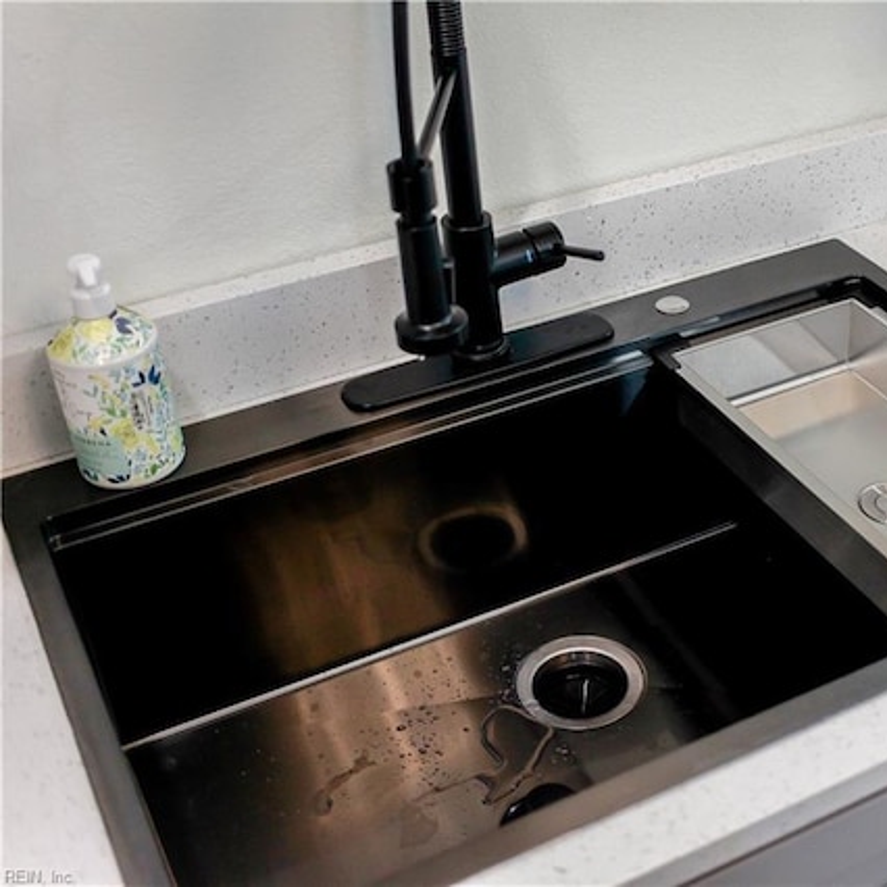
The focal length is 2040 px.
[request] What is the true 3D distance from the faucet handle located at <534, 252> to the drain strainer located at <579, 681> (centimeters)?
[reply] 35.7 cm
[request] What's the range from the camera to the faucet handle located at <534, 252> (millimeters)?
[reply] 1643 mm
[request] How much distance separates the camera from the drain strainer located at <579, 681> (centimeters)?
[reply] 169.4 cm
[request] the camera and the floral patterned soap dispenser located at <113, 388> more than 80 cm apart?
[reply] Yep
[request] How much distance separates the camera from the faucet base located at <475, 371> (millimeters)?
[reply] 1678 mm
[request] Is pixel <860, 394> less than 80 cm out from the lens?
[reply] Nope
